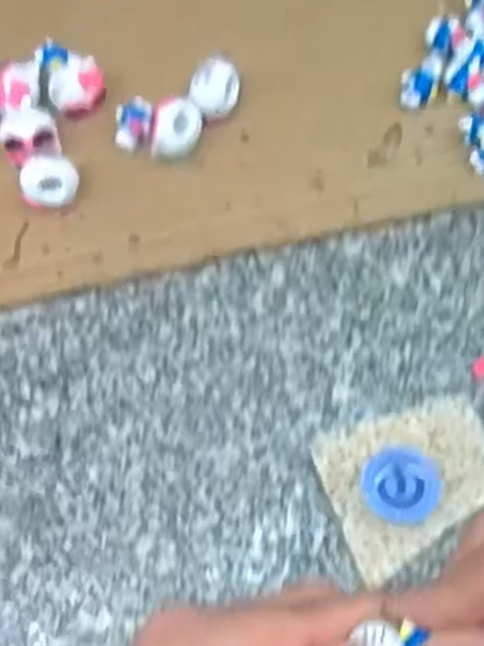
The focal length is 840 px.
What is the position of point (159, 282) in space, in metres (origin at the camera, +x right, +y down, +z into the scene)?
(-0.038, -0.018, 0.381)

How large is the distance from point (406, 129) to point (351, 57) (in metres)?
0.05

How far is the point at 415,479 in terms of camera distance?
0.34 meters

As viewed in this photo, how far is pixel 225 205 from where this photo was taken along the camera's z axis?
1.281ft

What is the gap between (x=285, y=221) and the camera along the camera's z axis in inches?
15.29

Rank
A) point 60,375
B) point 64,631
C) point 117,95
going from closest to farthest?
point 64,631 < point 60,375 < point 117,95

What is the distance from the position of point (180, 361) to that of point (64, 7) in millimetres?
195

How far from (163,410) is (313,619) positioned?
136mm

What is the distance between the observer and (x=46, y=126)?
0.38 meters

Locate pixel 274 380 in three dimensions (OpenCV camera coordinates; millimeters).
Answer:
(14, 25, 365)

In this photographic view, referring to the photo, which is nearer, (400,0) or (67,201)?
(67,201)

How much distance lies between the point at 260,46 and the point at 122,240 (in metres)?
0.12

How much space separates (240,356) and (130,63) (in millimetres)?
155

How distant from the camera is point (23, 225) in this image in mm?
384

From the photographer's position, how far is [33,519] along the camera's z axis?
0.34 meters

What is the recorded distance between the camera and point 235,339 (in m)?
0.37

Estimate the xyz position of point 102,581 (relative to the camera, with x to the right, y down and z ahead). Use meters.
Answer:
(-0.057, 0.105, 0.332)

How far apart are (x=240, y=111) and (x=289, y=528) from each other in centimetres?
19.8

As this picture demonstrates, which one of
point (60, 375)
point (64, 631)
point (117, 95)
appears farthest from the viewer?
point (117, 95)

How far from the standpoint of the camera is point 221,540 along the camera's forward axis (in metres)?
0.34

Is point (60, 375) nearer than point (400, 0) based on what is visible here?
Yes

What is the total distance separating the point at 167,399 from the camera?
362 millimetres
